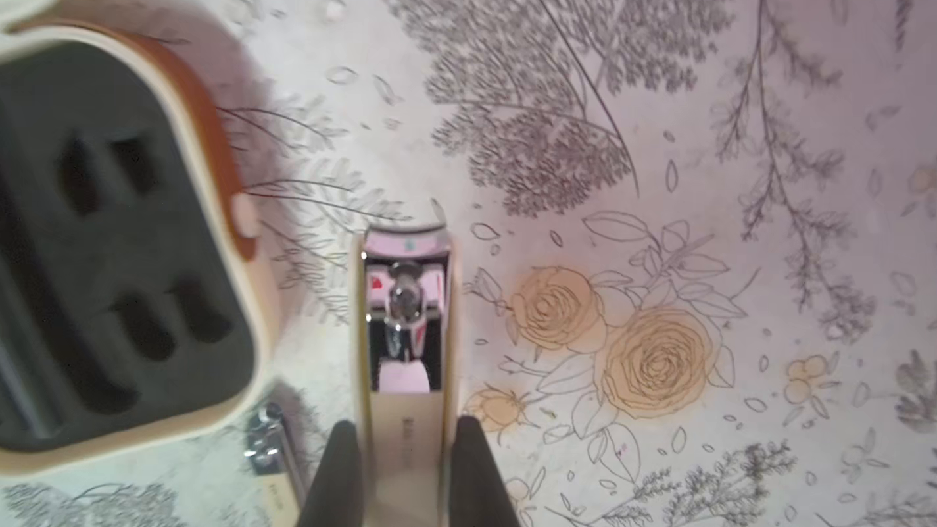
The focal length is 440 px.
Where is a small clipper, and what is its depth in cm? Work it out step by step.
Location: (404, 341)
Opposite edges: (357, 411), (451, 409)
Size in the image = √((451 − 357)² + (411 − 409)²) = 94 px
True size ≈ 1.8 cm
Depth = focal length × true size ÷ size in the image = 440 × 1.8 ÷ 94 = 8.4 cm
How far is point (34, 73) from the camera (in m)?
0.110
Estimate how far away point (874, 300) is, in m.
0.145
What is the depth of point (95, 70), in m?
0.109
